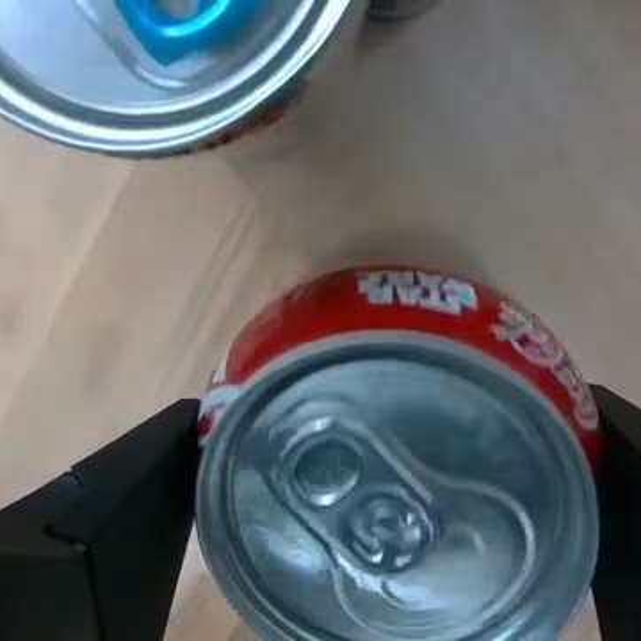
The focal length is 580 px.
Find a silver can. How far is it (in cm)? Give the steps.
Location: (399, 513)
Endpoints: (198, 486), (593, 486)
Apparent size = 593 - 198 = 395 px
True size: about 5.4 cm
Distance = focal length * true size / apparent size = 580 * 5.4 / 395 = 7.9 cm
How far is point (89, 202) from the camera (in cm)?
24.1
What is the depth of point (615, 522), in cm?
7.8
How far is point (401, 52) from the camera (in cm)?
18.0
